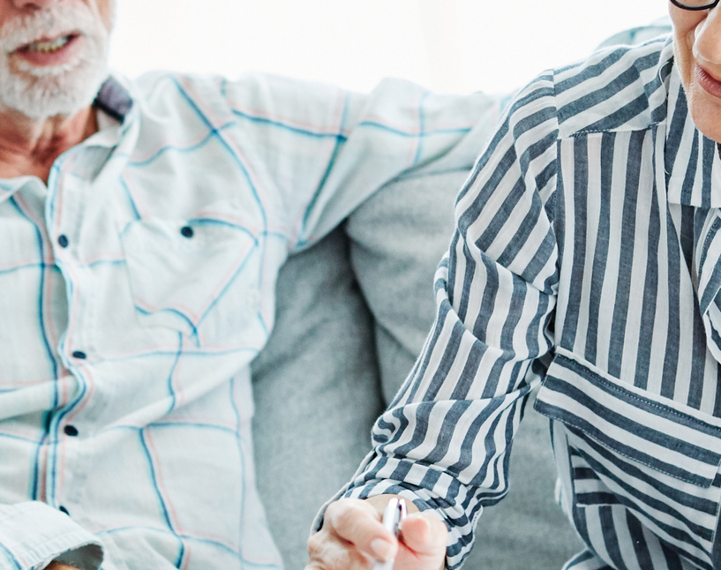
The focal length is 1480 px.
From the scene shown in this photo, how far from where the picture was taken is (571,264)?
1.43 metres

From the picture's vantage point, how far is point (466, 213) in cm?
146

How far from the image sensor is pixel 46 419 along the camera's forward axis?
1.79 m

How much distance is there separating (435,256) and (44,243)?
495 mm

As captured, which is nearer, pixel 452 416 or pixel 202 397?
pixel 452 416

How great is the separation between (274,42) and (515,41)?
0.39 metres

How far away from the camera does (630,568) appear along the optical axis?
4.90ft

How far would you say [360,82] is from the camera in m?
2.43

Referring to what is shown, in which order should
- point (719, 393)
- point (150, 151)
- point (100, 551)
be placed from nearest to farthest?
1. point (719, 393)
2. point (100, 551)
3. point (150, 151)

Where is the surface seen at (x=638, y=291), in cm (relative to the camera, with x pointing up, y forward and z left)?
(-1, 141, -26)

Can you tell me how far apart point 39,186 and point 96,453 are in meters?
0.36

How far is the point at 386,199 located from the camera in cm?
195

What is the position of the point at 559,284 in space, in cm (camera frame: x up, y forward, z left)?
(0, 144, -19)

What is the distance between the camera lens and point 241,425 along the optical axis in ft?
6.16

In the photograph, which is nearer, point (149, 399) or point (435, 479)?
point (435, 479)

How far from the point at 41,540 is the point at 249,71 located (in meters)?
0.87

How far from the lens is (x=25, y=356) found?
1.80 meters

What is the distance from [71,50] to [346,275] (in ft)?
1.54

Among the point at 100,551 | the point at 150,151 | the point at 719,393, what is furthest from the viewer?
the point at 150,151

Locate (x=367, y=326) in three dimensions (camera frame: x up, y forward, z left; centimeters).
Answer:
(-6, 202, -1)

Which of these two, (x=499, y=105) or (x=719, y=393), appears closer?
(x=719, y=393)

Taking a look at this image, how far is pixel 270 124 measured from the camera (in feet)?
6.49

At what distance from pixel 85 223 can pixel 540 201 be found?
0.68m
